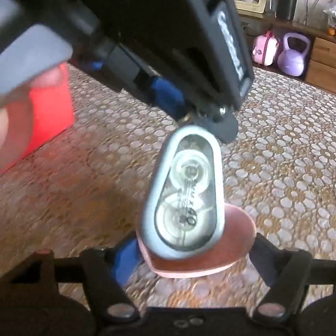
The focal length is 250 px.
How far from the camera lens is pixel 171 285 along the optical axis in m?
0.148

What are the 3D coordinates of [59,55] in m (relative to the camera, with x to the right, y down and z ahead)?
(-0.039, -0.039, 0.077)

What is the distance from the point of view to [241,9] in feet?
4.822

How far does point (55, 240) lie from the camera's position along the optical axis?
6.71 inches

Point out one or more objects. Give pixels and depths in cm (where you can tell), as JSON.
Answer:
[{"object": "red box", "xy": [45, 119], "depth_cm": 24.6}, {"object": "dispenser", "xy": [184, 194]}, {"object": "pink dish", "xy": [203, 259]}]

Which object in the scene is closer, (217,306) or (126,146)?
(217,306)

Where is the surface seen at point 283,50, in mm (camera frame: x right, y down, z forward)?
(668, -721, 1301)

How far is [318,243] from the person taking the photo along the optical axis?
0.164m

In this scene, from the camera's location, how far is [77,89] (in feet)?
1.204

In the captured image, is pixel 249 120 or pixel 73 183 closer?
pixel 73 183

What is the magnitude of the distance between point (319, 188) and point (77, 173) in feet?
0.742

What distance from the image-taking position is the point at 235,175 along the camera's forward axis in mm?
224

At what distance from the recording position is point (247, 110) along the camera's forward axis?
31.7cm

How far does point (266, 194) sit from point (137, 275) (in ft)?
0.411

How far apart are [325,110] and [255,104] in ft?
0.403

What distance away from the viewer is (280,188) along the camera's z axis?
0.695 ft

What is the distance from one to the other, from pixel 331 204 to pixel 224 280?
12.8cm
